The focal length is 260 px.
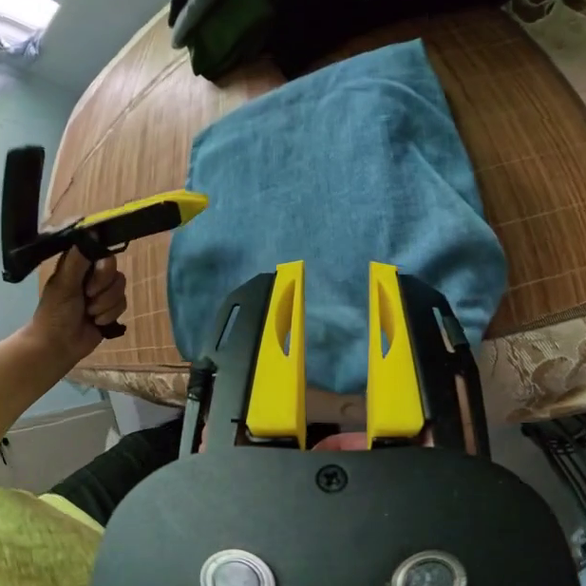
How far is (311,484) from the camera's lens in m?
0.046

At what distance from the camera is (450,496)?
0.038 meters

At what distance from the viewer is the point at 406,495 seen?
4.1 cm

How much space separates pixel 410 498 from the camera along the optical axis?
0.040 metres

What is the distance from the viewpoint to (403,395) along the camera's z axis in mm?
65

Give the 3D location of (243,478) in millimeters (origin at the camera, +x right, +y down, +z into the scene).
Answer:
(-12, 39, 49)

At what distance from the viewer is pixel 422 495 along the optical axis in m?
0.040

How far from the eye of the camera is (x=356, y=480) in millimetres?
45

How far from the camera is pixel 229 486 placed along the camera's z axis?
0.155 ft

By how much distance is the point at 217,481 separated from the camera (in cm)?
4.8

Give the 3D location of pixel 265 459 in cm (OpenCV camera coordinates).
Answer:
(-0.7, 3.6, 5.1)
